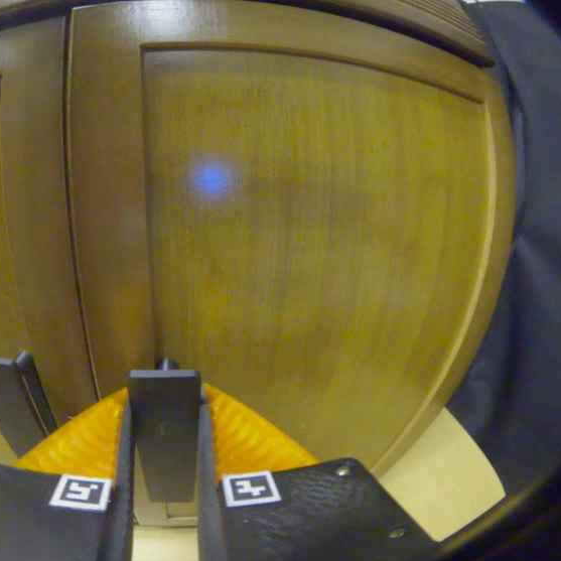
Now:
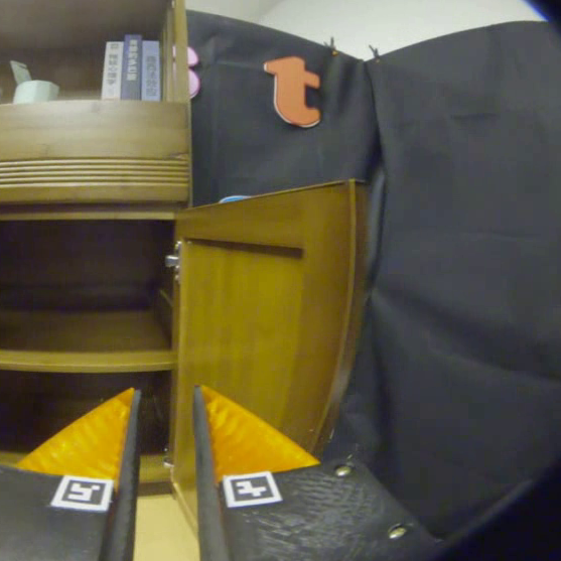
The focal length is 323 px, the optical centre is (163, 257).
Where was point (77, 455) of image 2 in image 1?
on the gripper
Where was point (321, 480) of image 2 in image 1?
on the gripper
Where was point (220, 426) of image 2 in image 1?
on the gripper
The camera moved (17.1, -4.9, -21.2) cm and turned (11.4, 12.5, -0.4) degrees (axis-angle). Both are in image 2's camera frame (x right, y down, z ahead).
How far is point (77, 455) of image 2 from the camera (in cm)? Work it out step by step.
In image 1: it moves with the camera, so can't triangulate
Depth by eye ≈ 8.4 cm
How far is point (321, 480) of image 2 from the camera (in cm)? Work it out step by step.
In image 1: it moves with the camera, so can't triangulate
Depth by eye ≈ 5.7 cm
